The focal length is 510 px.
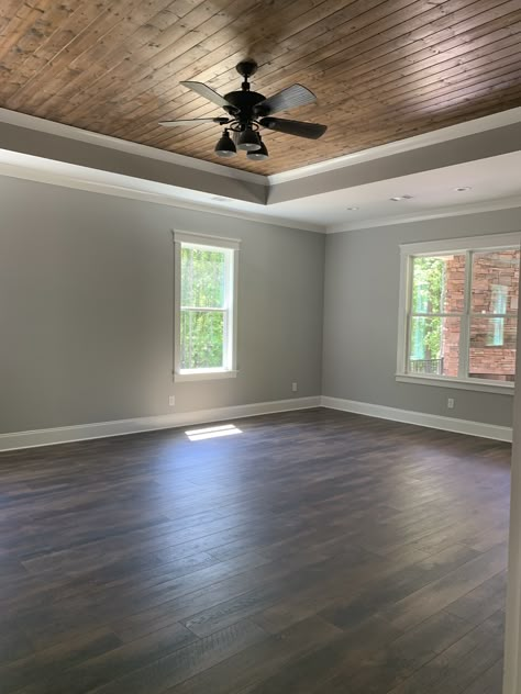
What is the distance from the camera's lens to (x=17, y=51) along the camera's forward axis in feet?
10.6

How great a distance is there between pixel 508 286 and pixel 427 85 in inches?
125

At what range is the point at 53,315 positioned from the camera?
5250mm

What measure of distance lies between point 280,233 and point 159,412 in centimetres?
304

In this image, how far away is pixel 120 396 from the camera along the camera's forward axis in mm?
5785

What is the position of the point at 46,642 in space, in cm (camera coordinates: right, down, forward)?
(-87, 121, 209)

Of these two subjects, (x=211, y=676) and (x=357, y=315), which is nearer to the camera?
(x=211, y=676)

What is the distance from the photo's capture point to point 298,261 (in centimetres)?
752

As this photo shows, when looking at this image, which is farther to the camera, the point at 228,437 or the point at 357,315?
the point at 357,315

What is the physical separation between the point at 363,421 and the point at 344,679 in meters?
5.09

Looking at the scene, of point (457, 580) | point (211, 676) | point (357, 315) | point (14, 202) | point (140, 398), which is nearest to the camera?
point (211, 676)

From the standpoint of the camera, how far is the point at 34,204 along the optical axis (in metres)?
5.07

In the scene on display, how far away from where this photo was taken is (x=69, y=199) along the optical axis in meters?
5.29

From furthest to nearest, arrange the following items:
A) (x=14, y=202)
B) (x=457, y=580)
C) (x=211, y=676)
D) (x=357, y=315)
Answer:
(x=357, y=315) > (x=14, y=202) > (x=457, y=580) > (x=211, y=676)

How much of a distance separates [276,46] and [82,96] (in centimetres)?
163

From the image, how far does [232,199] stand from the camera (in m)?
5.91

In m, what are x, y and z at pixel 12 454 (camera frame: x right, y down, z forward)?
(-2.37, 1.02, 4.91)

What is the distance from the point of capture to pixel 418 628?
223 cm

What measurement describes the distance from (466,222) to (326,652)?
542cm

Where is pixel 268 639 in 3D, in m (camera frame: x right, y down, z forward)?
(0.03, 1.22, 2.14)

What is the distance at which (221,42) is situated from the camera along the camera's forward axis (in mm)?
3059

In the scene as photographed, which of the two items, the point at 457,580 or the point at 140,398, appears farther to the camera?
the point at 140,398

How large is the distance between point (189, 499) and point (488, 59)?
11.6 ft
